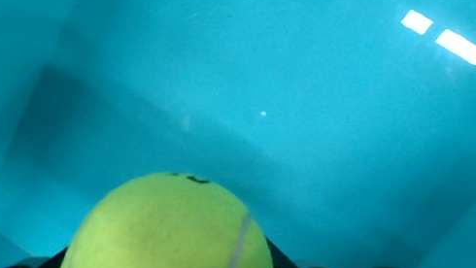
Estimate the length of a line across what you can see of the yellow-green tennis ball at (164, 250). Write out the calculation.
Physical span ≈ 6.0 cm
Endpoints: (67, 250), (268, 250)
Span in pixels = 268 − 67 = 201 px
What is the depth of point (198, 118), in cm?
19.1
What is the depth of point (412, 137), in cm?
17.5
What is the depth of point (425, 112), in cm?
17.1
